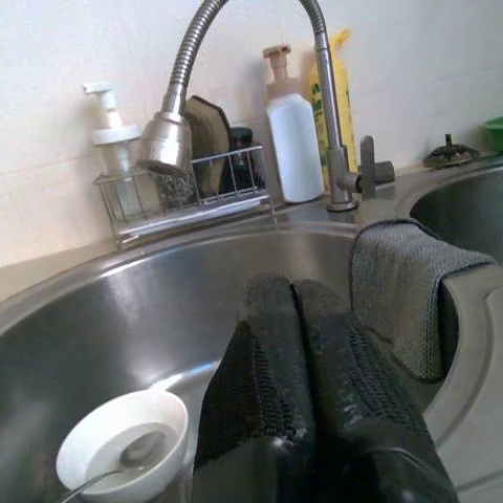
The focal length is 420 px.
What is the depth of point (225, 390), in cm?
6.4
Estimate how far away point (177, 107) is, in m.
0.303
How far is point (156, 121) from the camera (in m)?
0.297
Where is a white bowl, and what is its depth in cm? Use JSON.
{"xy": [123, 442], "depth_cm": 39.2}
